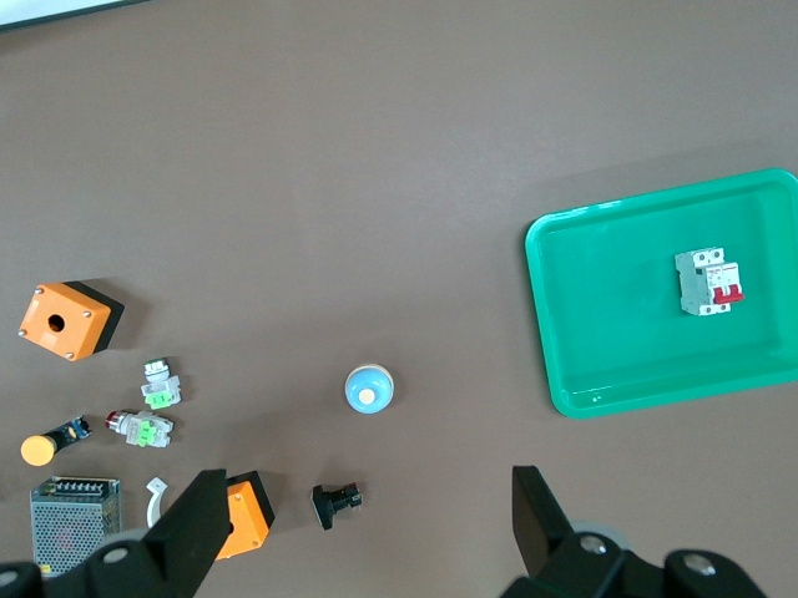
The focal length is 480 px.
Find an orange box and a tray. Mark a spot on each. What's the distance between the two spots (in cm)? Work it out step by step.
Orange box: at (70, 318), depth ≈ 58.9 cm
Tray: at (625, 349), depth ≈ 63.1 cm
Offset in the image plane ≈ 70.3 cm
Depth offset = 63.1 - 58.9 = 4.2 cm
Distance = √(offset in the image plane² + depth offset²) = √(70.3² + 4.2²) = 70.4 cm
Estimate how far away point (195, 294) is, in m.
0.644
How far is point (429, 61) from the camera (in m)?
0.596
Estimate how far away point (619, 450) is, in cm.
64.8
